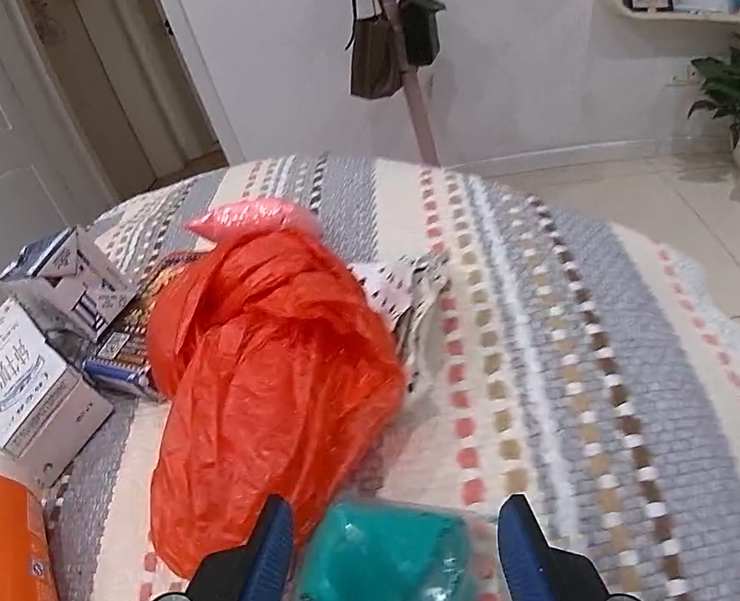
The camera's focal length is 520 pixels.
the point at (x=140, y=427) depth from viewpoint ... 22 cm
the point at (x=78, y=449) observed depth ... 22 cm
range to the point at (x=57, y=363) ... 21 cm
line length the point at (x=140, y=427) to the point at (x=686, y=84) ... 198 cm
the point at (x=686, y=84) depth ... 150 cm
